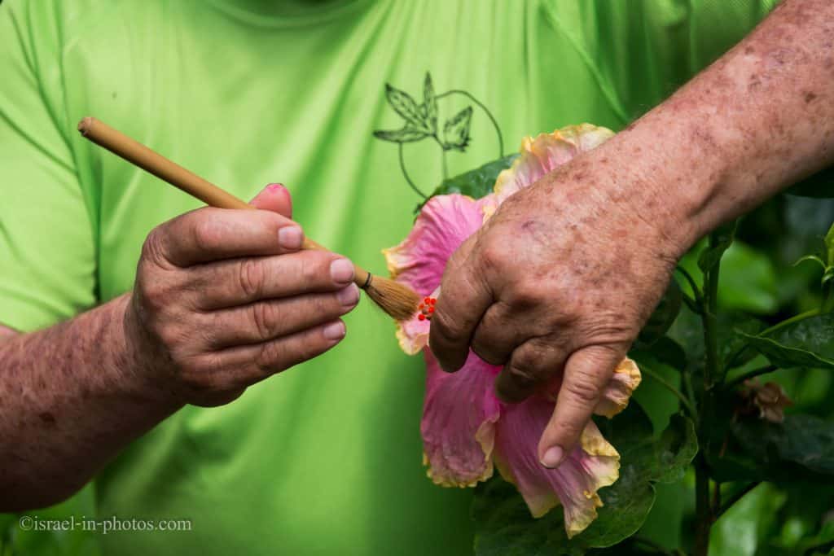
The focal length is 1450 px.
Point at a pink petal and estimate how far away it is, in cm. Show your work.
Position in the image: (431, 254)
Edge pixels: (400, 344), (454, 194)
Size in the image = sqrt((454 - 400)**2 + (344 - 194)**2) = 159 px
Real size ~ 7.6 cm
Distance from the camera = focal length * real size / size in the image = 1450 * 7.6 / 159 = 69.3 cm
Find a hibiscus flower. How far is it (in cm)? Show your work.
Position in the image: (471, 391)
Edge pixels: (471, 198), (533, 514)
Size in the image = sqrt((533 - 471)**2 + (514 - 198)**2) = 322 px
Real size ~ 15.1 cm
Distance from the camera = focal length * real size / size in the image = 1450 * 15.1 / 322 = 68.0 cm
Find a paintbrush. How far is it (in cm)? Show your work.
Position in the image: (223, 199)
Edge pixels: (81, 122), (416, 309)
Size in the image = sqrt((416 - 81)**2 + (309 - 122)**2) = 384 px
Real size ~ 17.5 cm
Distance from the camera = focal length * real size / size in the image = 1450 * 17.5 / 384 = 66.1 cm
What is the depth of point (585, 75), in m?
0.84
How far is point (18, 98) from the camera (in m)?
0.87
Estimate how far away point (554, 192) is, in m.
0.63
